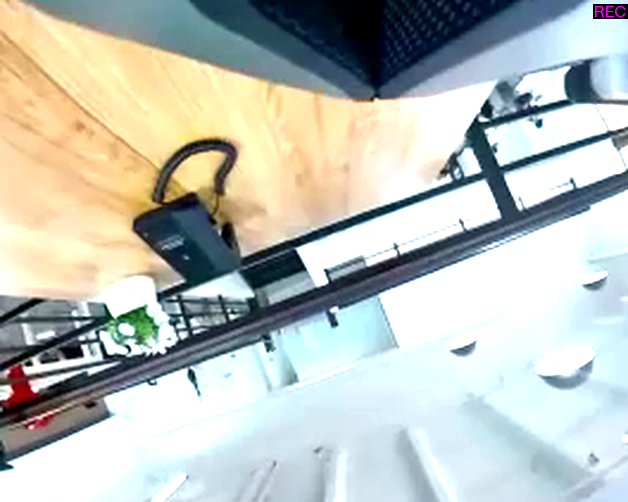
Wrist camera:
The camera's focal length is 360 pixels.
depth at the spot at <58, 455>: 13.9 ft
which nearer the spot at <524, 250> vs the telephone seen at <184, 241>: the telephone seen at <184, 241>
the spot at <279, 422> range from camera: 19.9 ft
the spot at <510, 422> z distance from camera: 14.0 ft
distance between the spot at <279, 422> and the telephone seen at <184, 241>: 20.5 ft
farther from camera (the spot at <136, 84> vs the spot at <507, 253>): the spot at <507, 253>
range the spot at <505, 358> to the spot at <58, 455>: 23.5 ft
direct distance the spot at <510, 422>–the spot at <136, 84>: 18.2 ft
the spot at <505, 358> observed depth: 17.9 ft
